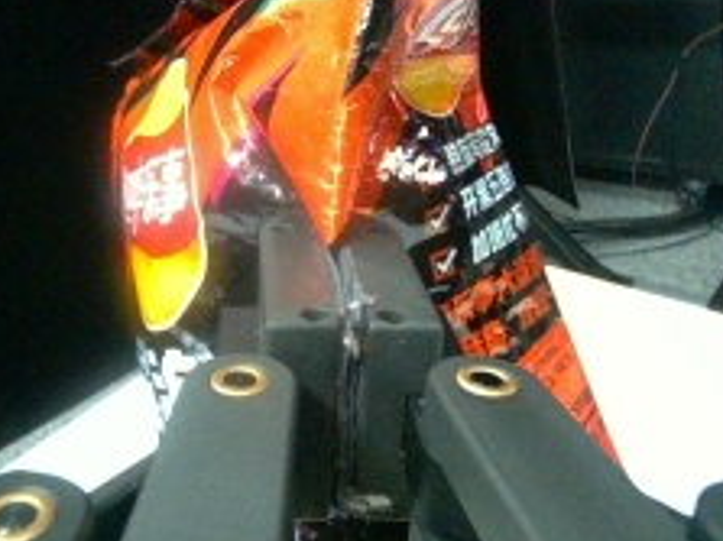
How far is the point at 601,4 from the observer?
133.0 cm

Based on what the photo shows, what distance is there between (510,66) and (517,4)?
0.117 m

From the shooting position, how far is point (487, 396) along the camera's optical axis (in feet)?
0.244

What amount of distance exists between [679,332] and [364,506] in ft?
1.313

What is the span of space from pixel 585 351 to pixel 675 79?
3.713 feet

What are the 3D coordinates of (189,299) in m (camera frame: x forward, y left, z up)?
(0.133, 0.033, -0.006)

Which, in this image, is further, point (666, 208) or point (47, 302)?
point (666, 208)

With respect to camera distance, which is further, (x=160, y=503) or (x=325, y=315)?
(x=325, y=315)

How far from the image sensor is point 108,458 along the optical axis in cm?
44.0

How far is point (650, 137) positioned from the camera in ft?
4.858

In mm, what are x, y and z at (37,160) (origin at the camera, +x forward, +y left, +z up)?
(1003, 490, 166)

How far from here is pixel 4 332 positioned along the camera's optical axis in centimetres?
104.9

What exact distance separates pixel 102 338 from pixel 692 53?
3.850 feet

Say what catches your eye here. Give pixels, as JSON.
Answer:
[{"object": "crinkled chip bag", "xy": [342, 144]}]

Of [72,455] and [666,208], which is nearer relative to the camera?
[72,455]

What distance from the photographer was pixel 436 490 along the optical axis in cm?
7.9

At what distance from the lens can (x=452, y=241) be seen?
0.417 ft

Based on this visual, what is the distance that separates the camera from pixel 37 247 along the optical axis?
104.2 centimetres
